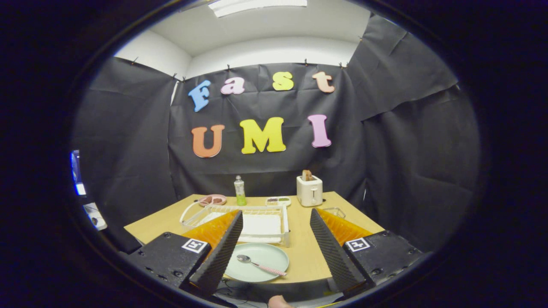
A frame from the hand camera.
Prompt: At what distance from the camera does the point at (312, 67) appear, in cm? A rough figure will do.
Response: 109 centimeters

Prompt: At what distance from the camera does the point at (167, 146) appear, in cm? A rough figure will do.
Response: 93 centimeters

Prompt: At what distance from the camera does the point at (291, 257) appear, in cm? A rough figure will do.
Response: 30 centimeters

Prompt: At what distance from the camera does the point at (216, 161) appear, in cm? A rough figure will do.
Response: 103 centimeters

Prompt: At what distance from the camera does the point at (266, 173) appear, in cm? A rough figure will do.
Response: 105 centimeters

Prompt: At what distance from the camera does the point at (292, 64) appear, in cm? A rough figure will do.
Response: 109 centimeters

